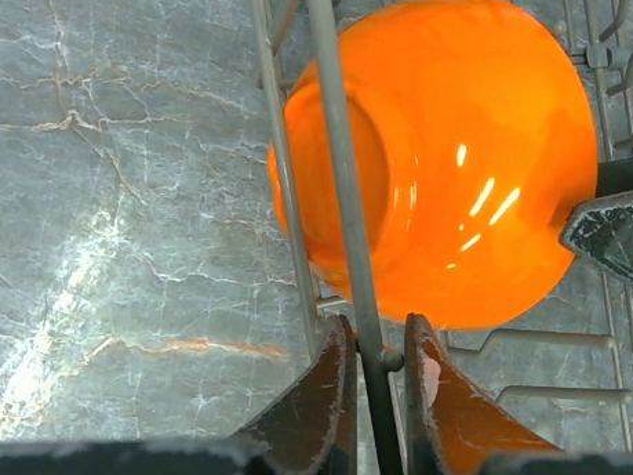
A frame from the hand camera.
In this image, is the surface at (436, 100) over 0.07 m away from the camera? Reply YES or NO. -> YES.
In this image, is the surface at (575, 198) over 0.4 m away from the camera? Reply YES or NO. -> NO.
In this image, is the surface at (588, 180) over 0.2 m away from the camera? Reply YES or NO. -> NO.
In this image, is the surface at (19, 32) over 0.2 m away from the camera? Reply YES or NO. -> YES.
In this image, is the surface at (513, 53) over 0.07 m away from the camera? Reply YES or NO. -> YES.
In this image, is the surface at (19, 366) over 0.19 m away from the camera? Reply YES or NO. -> YES.
